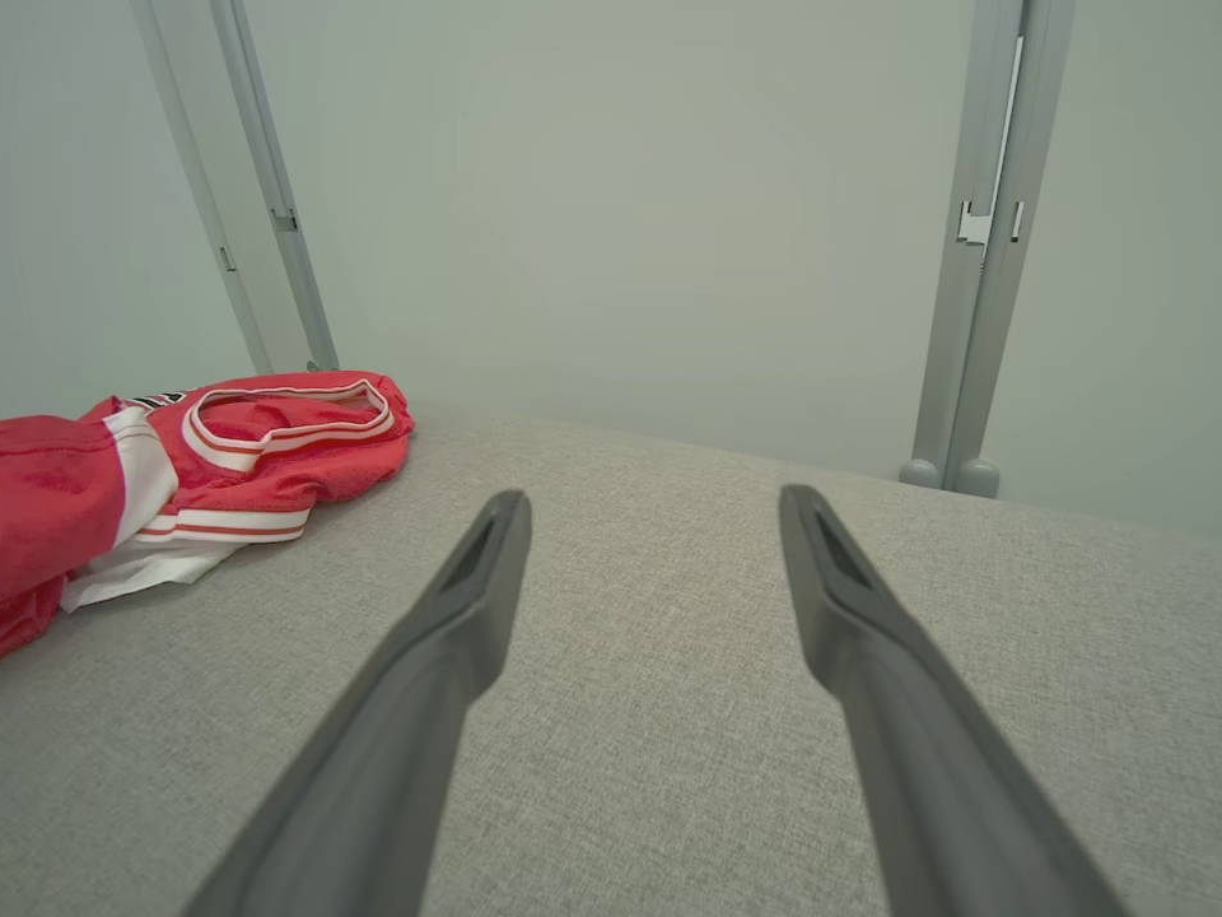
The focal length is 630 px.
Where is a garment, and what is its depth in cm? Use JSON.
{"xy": [112, 497], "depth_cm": 30.6}
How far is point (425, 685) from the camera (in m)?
0.07
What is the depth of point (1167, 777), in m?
0.19
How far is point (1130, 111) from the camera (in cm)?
46.5
